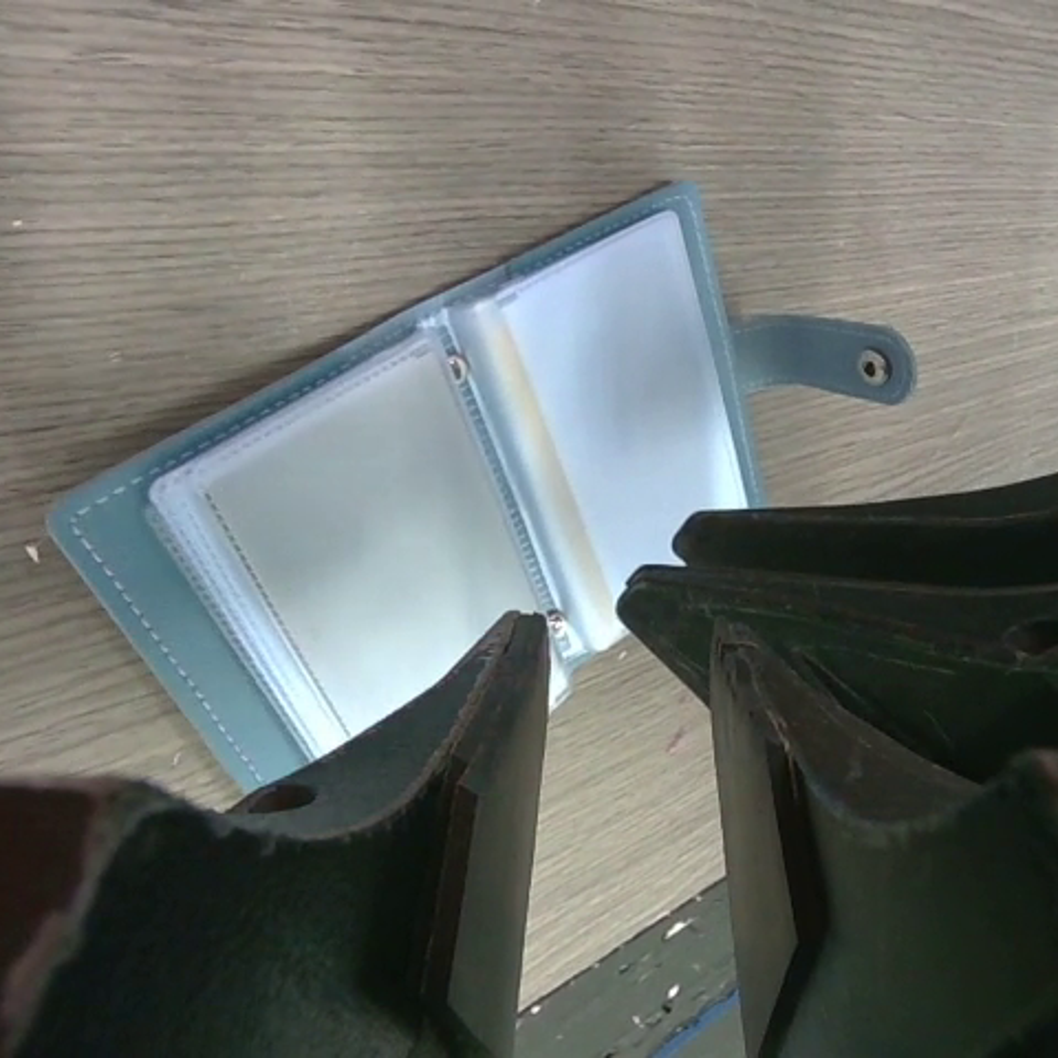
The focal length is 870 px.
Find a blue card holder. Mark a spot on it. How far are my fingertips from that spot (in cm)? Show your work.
Where the fingertips would meet: pixel (626, 640), depth ~ 14.9 cm
Blue card holder: pixel (508, 446), depth ~ 19.1 cm
Ahead = object depth - fingertip depth = 19.1 - 14.9 = 4.2 cm
Right of the fingertips ~ -2.7 cm
Down from the fingertips ~ -3.8 cm
Straight-line distance = sqrt(ahead**2 + right**2 + down**2) = sqrt(4.2**2 + (-2.7)**2 + (-3.8)**2) = 6.3 cm
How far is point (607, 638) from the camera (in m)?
0.23
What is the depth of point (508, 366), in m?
0.18
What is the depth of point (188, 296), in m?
0.15
